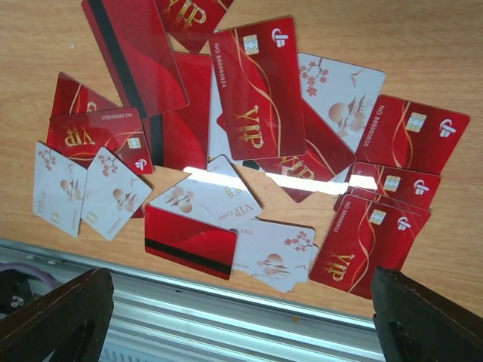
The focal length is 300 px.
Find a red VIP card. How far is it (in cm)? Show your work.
Position in the image: (253, 56)
Opposite edges: (251, 25), (265, 158)
Apparent size = √((265 − 251)² + (158 − 25)²) = 134 px
True size ≈ 8.5 cm
Distance from the camera = focal length × true size ÷ apparent size = 300 × 8.5 ÷ 134 = 19.0 cm
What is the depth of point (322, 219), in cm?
22.2
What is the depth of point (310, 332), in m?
0.275
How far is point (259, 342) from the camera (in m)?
0.291
